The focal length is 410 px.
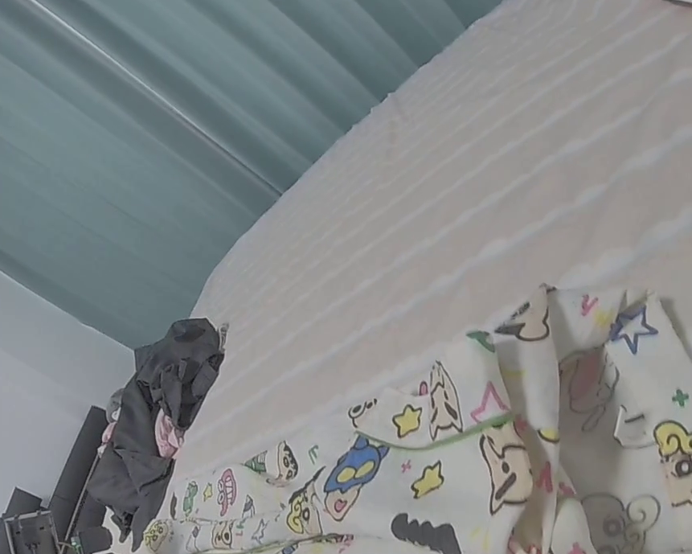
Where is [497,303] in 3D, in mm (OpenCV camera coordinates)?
(106, 16, 280)

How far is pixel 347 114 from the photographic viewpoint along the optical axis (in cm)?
155.7

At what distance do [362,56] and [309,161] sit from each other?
45.7cm

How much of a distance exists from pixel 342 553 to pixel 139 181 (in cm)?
197.5

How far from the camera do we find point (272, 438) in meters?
0.424

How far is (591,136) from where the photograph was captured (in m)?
0.317

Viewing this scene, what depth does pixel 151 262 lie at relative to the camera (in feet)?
7.047

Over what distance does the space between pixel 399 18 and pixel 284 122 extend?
561 mm

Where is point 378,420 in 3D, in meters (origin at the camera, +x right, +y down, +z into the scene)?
(0.020, 0.092, 0.258)

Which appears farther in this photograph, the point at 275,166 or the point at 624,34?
the point at 275,166

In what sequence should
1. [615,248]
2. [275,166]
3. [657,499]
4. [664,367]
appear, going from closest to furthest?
1. [657,499]
2. [664,367]
3. [615,248]
4. [275,166]

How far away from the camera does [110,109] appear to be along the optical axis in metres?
1.637

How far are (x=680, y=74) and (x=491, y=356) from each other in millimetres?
320

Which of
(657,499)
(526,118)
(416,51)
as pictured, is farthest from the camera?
(416,51)

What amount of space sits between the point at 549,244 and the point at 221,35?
5.062 ft

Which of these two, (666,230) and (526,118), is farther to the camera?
(526,118)

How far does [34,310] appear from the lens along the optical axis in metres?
2.339

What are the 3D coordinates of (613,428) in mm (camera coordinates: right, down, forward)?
(125, 66, 160)

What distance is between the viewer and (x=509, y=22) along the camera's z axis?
761 millimetres

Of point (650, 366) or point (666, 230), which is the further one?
point (666, 230)

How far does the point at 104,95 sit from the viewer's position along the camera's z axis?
5.233 feet

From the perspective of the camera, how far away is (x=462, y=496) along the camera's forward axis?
157mm

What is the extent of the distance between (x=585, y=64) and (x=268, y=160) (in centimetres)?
145.3
